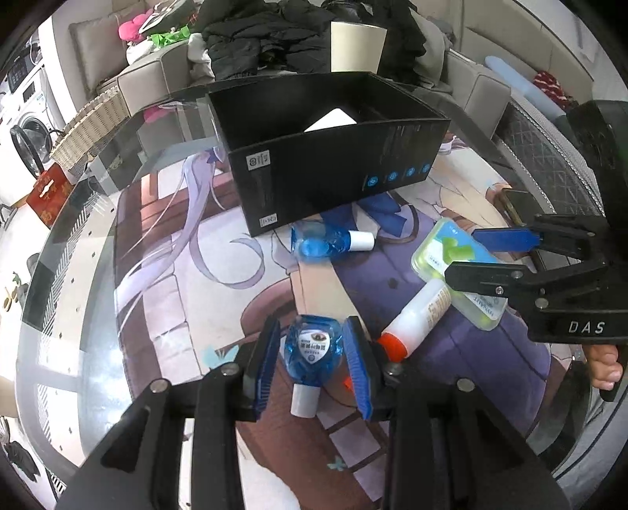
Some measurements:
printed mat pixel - column 196, row 274
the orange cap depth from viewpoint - 11.5cm.
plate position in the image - Not in frame.
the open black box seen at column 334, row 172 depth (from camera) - 15.3cm.
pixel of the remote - Not in frame.
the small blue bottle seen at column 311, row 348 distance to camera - 11.1cm.
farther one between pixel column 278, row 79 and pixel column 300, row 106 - Pixel column 300, row 106.
